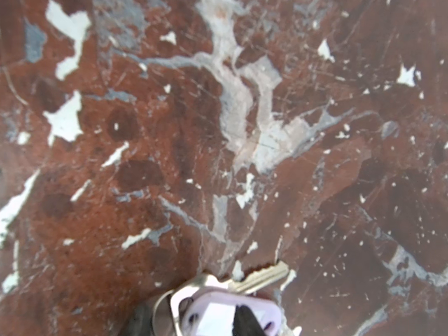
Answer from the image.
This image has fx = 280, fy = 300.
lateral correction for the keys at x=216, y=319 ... Right 1.2 cm.
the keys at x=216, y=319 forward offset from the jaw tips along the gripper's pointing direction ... 1.0 cm.
